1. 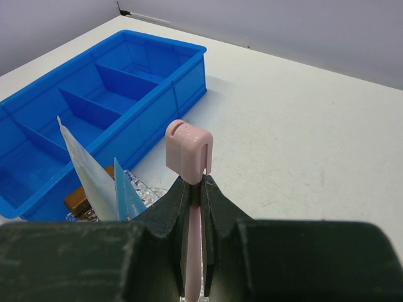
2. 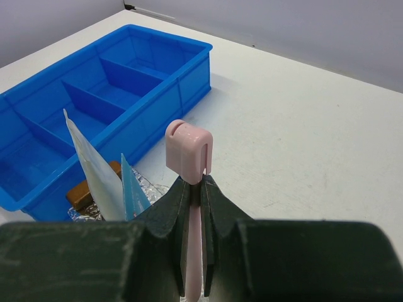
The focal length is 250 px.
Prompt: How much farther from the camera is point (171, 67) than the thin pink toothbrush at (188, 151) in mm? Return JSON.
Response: {"result_mm": 362}

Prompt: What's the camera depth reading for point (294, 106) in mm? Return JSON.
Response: {"result_mm": 416}

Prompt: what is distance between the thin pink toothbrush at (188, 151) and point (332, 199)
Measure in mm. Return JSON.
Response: {"result_mm": 260}

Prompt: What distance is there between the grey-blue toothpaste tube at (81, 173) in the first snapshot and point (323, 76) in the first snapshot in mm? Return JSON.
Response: {"result_mm": 456}

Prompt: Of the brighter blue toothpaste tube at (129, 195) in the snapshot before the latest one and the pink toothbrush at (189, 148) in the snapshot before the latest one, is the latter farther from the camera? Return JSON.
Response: {"result": false}

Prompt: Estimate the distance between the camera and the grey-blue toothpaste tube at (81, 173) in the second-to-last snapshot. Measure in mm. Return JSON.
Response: {"result_mm": 161}

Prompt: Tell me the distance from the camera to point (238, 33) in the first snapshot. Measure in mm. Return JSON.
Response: {"result_mm": 598}

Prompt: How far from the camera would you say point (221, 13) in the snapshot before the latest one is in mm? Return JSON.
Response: {"result_mm": 592}

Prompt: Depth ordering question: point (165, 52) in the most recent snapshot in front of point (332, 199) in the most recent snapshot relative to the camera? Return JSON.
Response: {"result": false}

